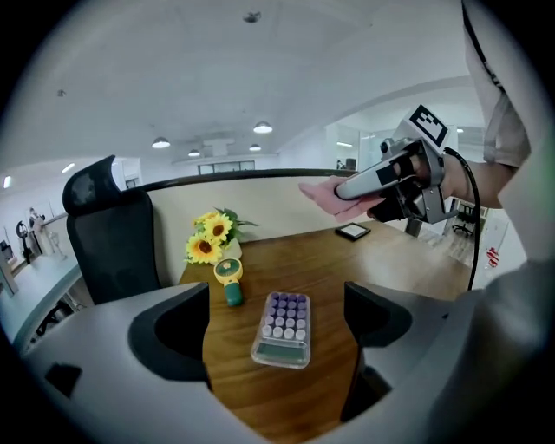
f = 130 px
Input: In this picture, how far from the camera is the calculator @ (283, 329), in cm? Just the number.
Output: 19.7
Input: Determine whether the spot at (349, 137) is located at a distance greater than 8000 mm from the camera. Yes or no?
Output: no
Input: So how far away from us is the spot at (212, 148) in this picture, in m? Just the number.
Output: 4.822
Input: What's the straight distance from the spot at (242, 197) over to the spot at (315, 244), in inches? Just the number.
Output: 13.5
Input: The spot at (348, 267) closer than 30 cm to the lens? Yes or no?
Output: no
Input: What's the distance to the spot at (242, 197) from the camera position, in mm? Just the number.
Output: 485
